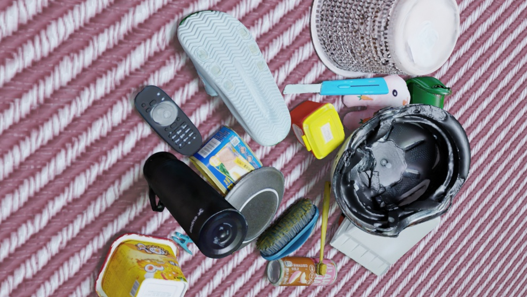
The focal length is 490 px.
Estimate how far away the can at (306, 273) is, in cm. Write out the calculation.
Edges: (265, 271), (337, 271)
Real size parallel to the image plane ≈ 14.7 cm
Size in pixels = 337 - 265 = 72 px
Distance = focal length · real size / size in pixels = 490 · 14.7 / 72 = 100.0 cm
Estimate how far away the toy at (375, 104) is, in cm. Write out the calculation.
Edges: (342, 121), (408, 89)
Real size parallel to the image plane ≈ 15.0 cm
Size in pixels = √((408 - 342)² + (121 - 89)²) = 73 px
Distance = focal length · real size / size in pixels = 490 · 15.0 / 73 = 100.7 cm
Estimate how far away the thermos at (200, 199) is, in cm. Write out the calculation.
Edges: (144, 164), (239, 247)
Real size parallel to the image plane ≈ 18.2 cm
Size in pixels = √((239 - 144)² + (247 - 164)²) = 126 px
Distance = focal length · real size / size in pixels = 490 · 18.2 / 126 = 70.8 cm
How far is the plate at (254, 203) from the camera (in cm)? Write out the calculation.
Edges: (274, 168), (237, 249)
Real size parallel to the image plane ≈ 16.1 cm
Size in pixels = √((274 - 237)² + (249 - 168)²) = 89 px
Distance = focal length · real size / size in pixels = 490 · 16.1 / 89 = 88.6 cm
